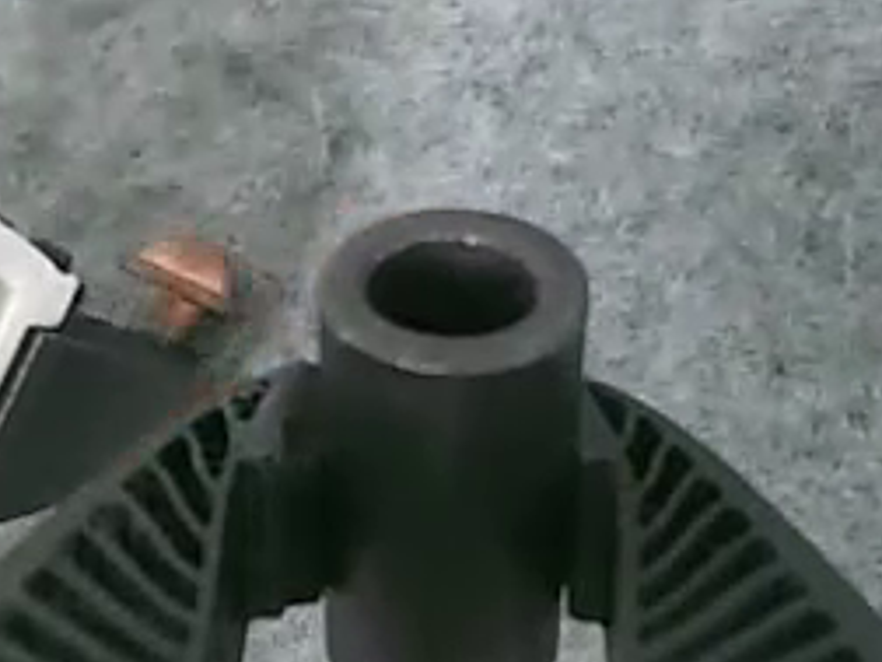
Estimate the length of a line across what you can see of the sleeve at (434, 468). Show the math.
Actual size ~ 2.2 cm
Endpoints: (276, 462), (581, 474)
Size in pixels = sqrt((581 - 276)**2 + (474 - 462)**2) = 305 px
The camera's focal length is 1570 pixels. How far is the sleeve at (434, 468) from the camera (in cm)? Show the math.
Distance from the camera = focal length * actual size / size in pixels = 1570 * 2.2 / 305 = 11.3 cm
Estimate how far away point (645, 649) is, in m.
0.098
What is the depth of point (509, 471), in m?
0.111
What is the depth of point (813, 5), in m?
0.249
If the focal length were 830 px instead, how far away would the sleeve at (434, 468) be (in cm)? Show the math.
Distance from the camera = focal length * actual size / size in pixels = 830 * 2.2 / 305 = 6.0 cm
